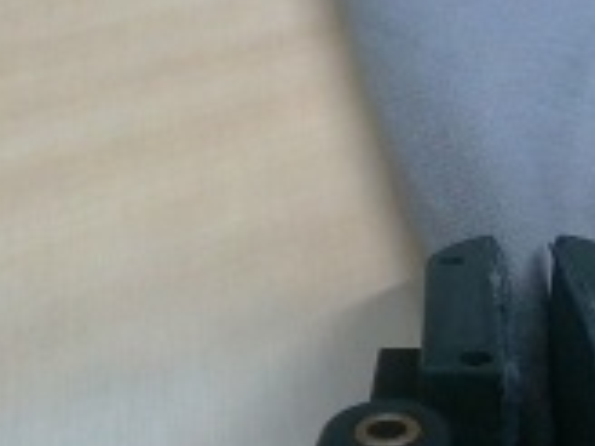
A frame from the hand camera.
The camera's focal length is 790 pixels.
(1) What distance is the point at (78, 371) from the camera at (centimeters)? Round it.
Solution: 12 cm
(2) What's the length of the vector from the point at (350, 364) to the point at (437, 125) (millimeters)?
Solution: 40 mm
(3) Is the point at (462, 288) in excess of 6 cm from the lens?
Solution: Yes
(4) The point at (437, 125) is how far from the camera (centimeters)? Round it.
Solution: 12 cm
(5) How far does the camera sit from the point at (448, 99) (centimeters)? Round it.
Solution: 13 cm
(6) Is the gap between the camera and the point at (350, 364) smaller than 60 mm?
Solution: No
